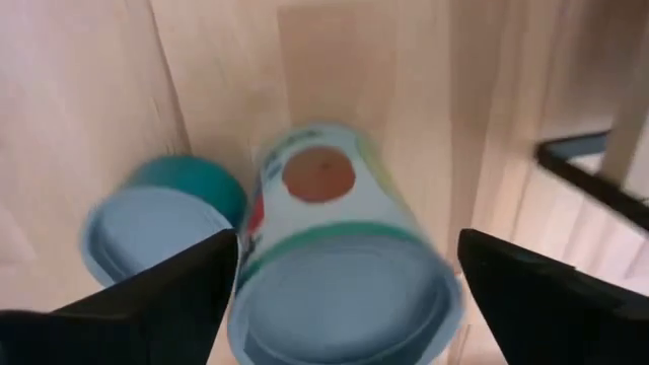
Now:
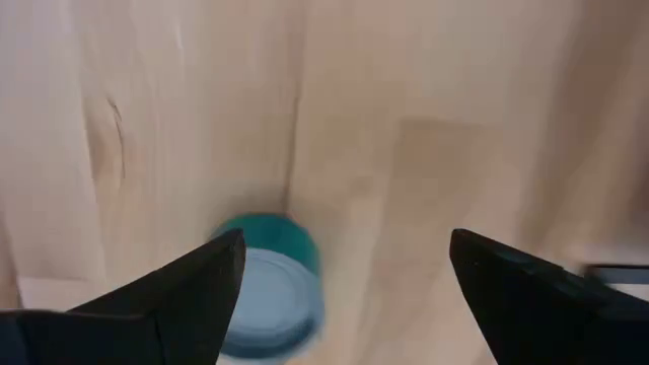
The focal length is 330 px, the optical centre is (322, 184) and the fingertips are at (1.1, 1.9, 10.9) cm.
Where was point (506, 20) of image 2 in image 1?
out of view
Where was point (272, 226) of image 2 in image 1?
[186, 170]
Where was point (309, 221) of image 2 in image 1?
[219, 155]
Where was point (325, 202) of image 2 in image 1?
[228, 131]
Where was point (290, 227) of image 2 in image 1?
[205, 167]
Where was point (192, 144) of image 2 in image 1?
[59, 95]
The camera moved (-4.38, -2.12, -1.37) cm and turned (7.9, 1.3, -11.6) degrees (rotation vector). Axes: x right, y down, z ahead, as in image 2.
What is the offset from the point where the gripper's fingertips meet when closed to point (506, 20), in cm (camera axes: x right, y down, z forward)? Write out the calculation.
Same point in image 1: out of view, so can't triangulate
Estimated depth ≈ 13.8 cm
Right of the camera = (x - centre x) × depth / focal length = (506 - 322) × 13.8 / 330 = 7.7 cm
Down from the camera = (y - centre y) × depth / focal length = (20 - 184) × 13.8 / 330 = -6.9 cm
Offset = (right, down, depth) - fingertips = (7.7, -6.9, 13.8) - (1.1, 1.9, 10.9) = (6.6, -8.8, 2.9) cm
Would the fingertips close on that exact spot? no
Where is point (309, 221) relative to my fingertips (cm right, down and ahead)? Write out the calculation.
Same point in image 1: (219, 155)
Lens distortion: small
Without the rotation = (219, 155) rotated by (-7.9, -1.3, 11.6) degrees = (215, 179)
Shift in x = 215 - 309 = -94 px
Pixels from centre = 215 - 322 = -107 px
Depth = (focal length × move right - pixels from centre × move ahead) / shift = (330 × (-4.38) - (-107) × (-1.37)) / (-94) = (-1445.4 - 146.59) / (-94) = -1591.99 / (-94) = 16.9 cm
Right of the camera = (x - centre x) × depth / focal length = (309 - 322) × 16.9 / 330 = -0.7 cm
Down from the camera = (y - centre y) × depth / focal length = (221 - 184) × 16.9 / 330 = 1.9 cm
Offset = (right, down, depth) - fingertips = (-0.7, 1.9, 16.9) - (1.1, 1.9, 10.9) = (-1.8, 0.0, 6.0) cm
Would the fingertips close on that exact spot? no
